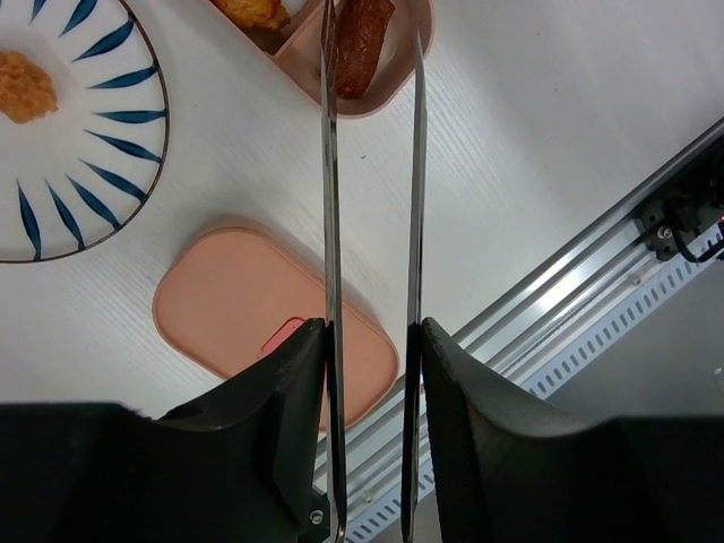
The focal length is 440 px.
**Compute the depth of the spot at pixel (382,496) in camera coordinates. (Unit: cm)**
46.1 centimetres.

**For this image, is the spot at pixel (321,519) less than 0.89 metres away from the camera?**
Yes.

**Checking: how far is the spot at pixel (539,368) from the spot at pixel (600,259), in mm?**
125 millimetres.

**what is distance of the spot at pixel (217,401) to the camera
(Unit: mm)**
81 millimetres.

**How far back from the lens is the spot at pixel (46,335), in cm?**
33.0 centimetres.

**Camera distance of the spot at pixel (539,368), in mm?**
455 millimetres.

